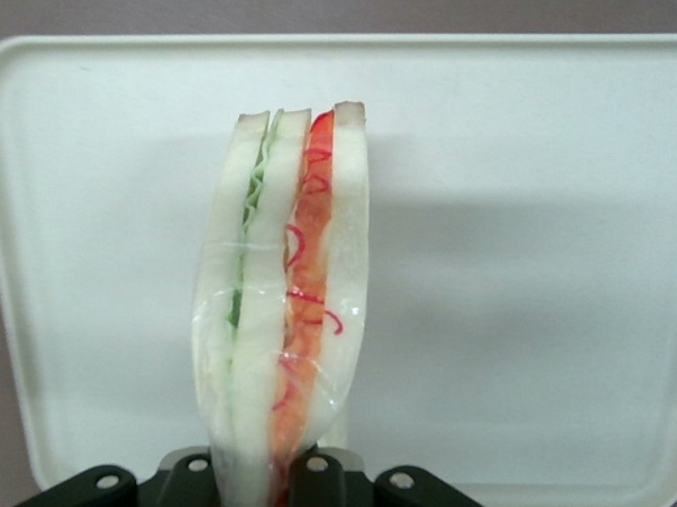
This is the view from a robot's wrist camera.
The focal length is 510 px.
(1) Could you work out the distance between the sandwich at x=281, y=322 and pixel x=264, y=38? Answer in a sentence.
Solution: Measured point to point, the sandwich at x=281, y=322 and pixel x=264, y=38 are 6.2 inches apart.
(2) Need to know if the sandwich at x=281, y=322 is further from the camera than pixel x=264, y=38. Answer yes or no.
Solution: No.
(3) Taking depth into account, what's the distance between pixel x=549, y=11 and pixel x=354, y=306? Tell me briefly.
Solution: Straight-line distance, pixel x=549, y=11 to pixel x=354, y=306: 7.3 inches.
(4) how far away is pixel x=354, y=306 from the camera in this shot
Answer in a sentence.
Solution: Pixel x=354, y=306 lies at roughly 5.5 inches from the camera.
